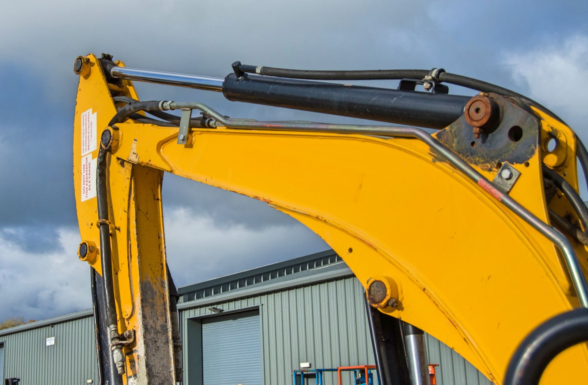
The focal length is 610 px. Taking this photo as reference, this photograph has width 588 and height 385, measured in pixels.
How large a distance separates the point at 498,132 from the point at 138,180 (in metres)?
2.35

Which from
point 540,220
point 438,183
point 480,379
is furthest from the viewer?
point 480,379

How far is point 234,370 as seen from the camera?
49.1 feet

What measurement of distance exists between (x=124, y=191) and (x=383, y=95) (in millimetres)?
1854

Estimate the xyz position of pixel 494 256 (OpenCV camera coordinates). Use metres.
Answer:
(0.65, 0.21, 1.97)

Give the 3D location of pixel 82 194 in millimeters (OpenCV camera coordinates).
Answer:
(-1394, 11, 4008)

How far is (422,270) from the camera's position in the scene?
2.17 metres

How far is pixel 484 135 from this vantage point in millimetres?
2107

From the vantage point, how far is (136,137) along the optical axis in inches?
144

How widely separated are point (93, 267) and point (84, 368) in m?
15.8

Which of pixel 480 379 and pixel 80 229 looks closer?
pixel 80 229

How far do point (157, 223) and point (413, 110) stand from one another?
6.48 feet

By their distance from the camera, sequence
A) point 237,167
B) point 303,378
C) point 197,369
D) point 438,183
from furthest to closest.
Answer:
point 197,369
point 303,378
point 237,167
point 438,183

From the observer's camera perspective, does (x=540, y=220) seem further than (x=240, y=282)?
No

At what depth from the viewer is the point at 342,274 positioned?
11.4 metres

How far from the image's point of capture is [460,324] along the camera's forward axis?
201 centimetres

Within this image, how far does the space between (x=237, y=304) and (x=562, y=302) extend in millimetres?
12963

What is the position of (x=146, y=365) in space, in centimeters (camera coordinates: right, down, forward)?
(-84, 99, 348)

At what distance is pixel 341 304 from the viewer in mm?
11500

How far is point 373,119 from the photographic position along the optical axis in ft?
8.75

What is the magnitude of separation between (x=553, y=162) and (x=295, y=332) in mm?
10954

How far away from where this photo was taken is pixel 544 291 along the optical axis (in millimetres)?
1824

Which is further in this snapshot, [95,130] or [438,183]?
[95,130]
